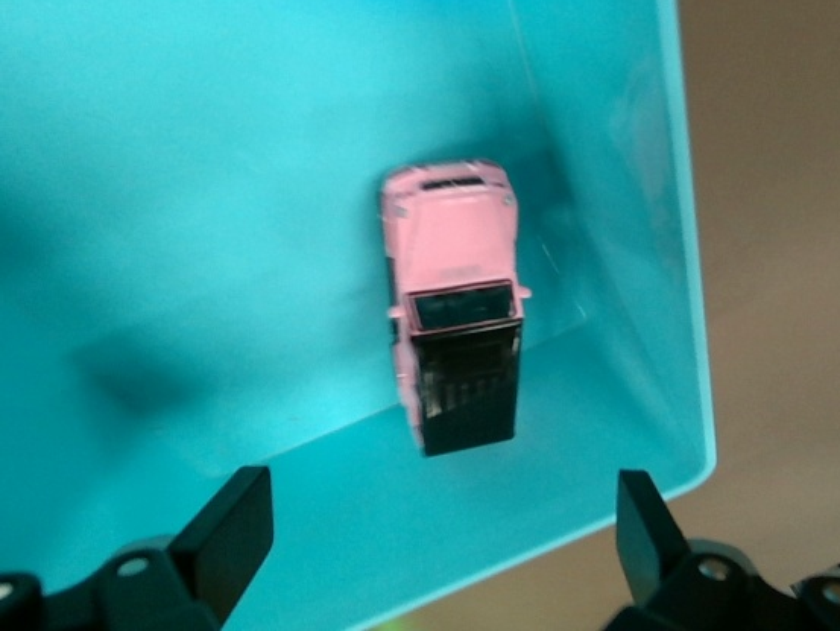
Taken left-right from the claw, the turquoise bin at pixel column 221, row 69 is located eight centimetres left.
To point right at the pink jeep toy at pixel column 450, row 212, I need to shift zero centimetres left and seven centimetres up.
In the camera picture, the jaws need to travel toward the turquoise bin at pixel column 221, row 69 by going up.
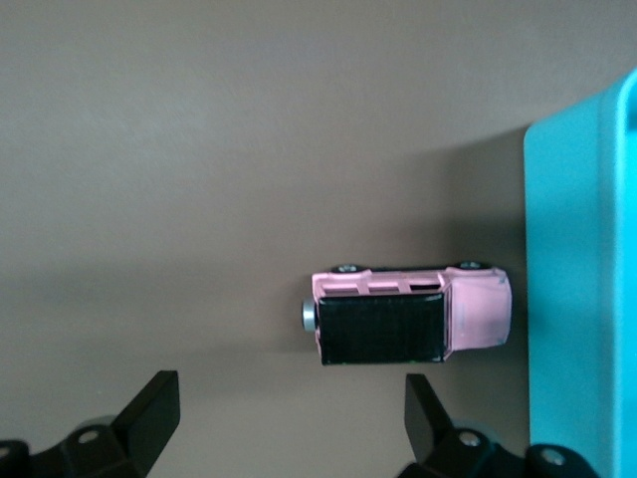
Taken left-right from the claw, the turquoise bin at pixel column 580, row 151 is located ten centimetres right.
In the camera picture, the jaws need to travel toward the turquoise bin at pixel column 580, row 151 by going up.
